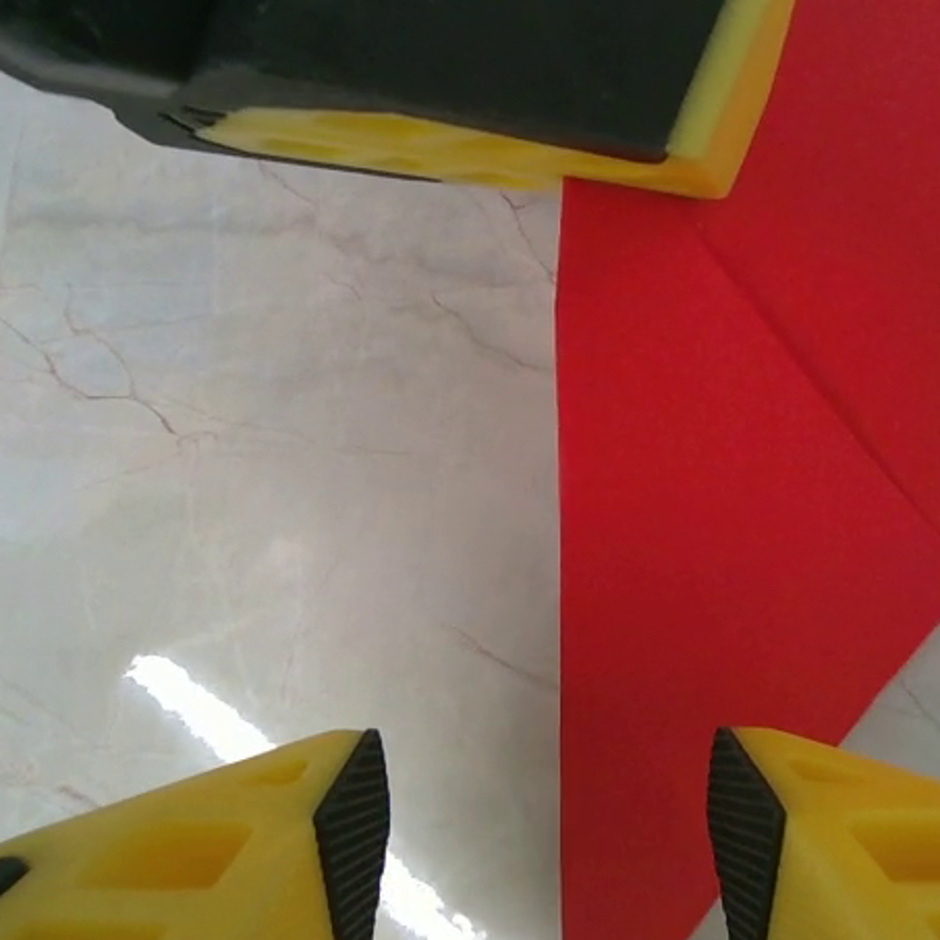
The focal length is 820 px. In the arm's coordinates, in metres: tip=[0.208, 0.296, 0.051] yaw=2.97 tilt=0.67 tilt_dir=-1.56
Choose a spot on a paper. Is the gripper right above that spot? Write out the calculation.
Paper: at (814, 378)
Spot straight below the gripper: (580, 733)
Offset right in the picture ≈ 0.039 m
Offset up in the picture ≈ 0.055 m
Picture right, in the arm's axes = (cos(yaw), sin(yaw)) = (cos(2.97), sin(2.97)) = (-0.985, 0.171)
Picture up, in the arm's axes = (-sin(yaw), cos(yaw)) = (-0.171, -0.985)
Move = offset right × picture right + offset up × picture up = 0.039 × (-0.985, 0.171) + 0.055 × (-0.171, -0.985) = (-0.048, -0.048) m
New position = tip + move = (0.208, 0.296) + (-0.048, -0.048) = (0.160, 0.248) m
Length of the move = √((-0.048)² + (-0.048)²) = 0.068 m
Lined up (within 0.02 m)? 0.068 ≥ 0.02, so no
